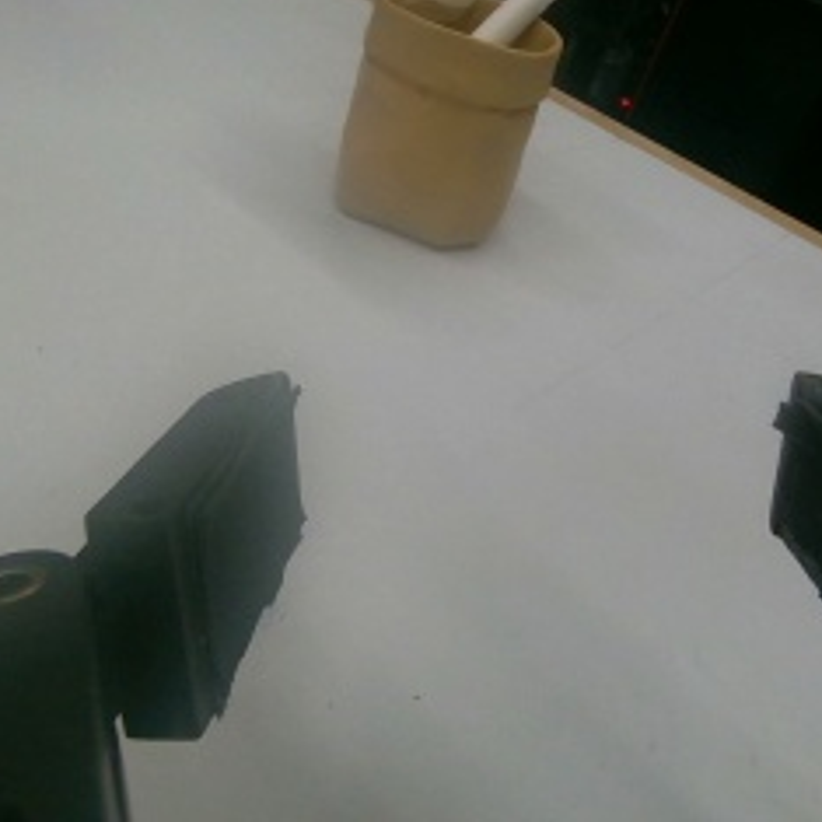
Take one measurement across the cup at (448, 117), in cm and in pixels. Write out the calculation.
Physical size ≈ 6.2 cm
Endpoints: (355, 89), (526, 141)
Apparent size = √((526 − 355)² + (141 − 89)²) = 179 px
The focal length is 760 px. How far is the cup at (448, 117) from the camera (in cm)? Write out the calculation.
Distance = focal length × physical size / apparent size = 760 × 6.2 / 179 = 26.3 cm
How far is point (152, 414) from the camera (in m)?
0.182
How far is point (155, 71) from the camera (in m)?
0.339
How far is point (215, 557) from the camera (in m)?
0.071
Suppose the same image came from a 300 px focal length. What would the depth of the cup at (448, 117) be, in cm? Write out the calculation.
Distance = focal length × physical size / apparent size = 300 × 6.2 / 179 = 10.4 cm
